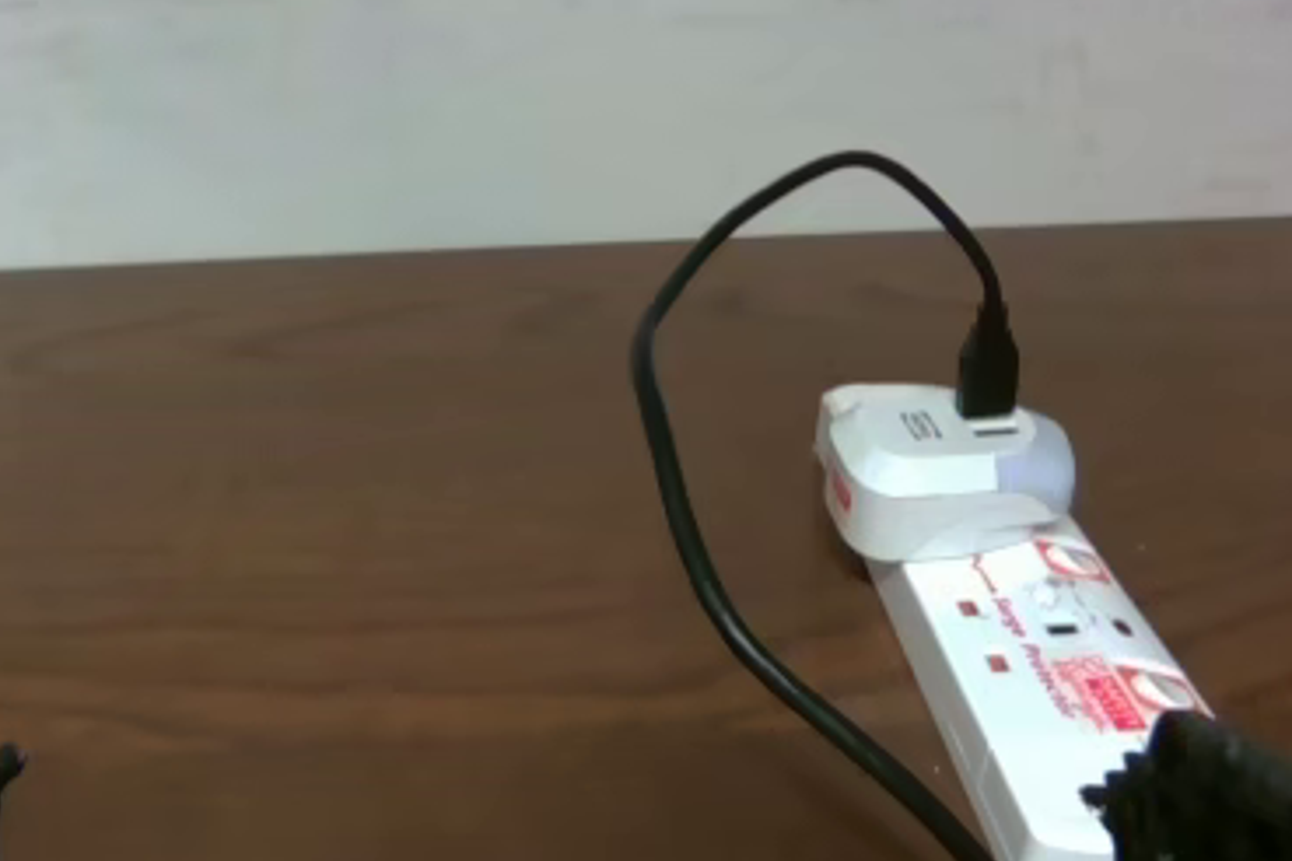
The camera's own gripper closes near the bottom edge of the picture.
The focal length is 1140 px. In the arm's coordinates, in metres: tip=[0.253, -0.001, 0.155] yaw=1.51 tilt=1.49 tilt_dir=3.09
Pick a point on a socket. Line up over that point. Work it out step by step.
Socket: pixel (1017, 656)
Going straight down, the gripper lands: below the picture
Error right in the picture ≈ 0.121 m
Error up in the picture ≈ 0.170 m
Picture right, in the arm's axes = (cos(yaw), sin(yaw)) = (cos(1.51), sin(1.51)) = (0.061, 0.998)
Picture up, in the arm's axes = (-sin(yaw), cos(yaw)) = (-0.998, 0.061)
Move = error right · picture right + error up · picture up = 0.121 · (0.061, 0.998) + 0.170 · (-0.998, 0.061) = (-0.162, 0.131) m
Target = tip + move = (0.253, -0.001) + (-0.162, 0.131) = (0.091, 0.130) m
Distance to move = √((-0.162)² + 0.131²) = 0.208 m
Lined up already (within 0.02 m)? 0.208 ≥ 0.02, so no
